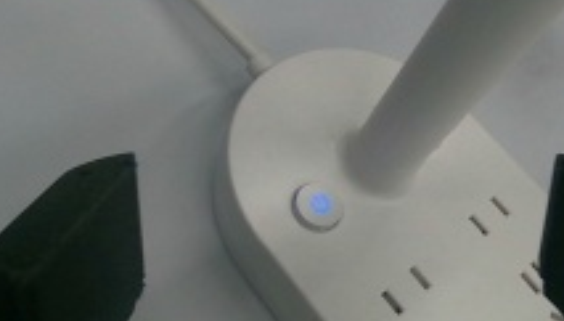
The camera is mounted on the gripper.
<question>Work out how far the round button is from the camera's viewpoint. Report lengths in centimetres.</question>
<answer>17.7 cm</answer>
